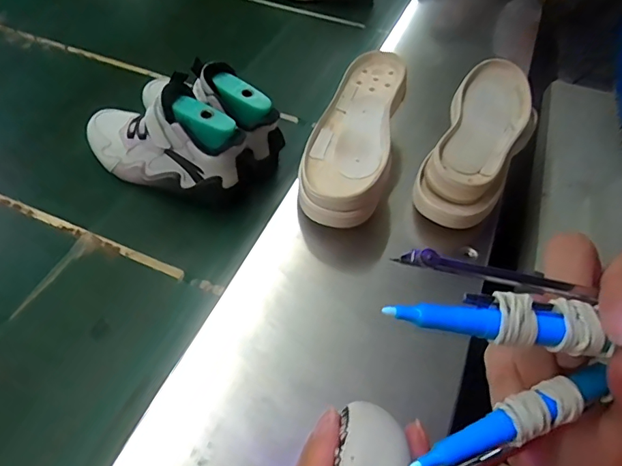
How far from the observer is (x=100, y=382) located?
41.9 cm

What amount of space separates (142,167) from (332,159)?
0.747 ft

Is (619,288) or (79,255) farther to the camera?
(79,255)

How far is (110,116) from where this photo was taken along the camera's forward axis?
583mm

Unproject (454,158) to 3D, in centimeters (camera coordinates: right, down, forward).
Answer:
(15.9, -8.3, 52.7)

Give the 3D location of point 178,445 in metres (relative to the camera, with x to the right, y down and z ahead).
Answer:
(-0.107, 0.171, 0.368)

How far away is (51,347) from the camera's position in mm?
430

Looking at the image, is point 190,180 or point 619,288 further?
point 190,180

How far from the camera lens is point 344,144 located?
0.54 m

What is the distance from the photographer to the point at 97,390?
415 millimetres

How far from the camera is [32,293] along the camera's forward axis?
47.2 centimetres

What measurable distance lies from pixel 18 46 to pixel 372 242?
26.07 inches

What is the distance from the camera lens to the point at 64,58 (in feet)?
2.39

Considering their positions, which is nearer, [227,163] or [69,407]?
[69,407]

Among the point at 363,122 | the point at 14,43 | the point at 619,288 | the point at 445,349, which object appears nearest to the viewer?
the point at 619,288

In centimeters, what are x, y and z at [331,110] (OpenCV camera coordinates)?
(2.5, -14.8, 56.6)

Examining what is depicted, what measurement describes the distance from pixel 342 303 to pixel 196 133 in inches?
9.52

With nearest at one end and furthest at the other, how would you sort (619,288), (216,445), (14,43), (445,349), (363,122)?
1. (619,288)
2. (216,445)
3. (445,349)
4. (363,122)
5. (14,43)

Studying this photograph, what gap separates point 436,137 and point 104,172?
26.37 inches

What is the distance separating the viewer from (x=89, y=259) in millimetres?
500

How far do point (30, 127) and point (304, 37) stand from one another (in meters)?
0.51

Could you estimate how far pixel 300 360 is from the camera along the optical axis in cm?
42.1

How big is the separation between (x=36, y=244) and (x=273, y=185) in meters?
0.29
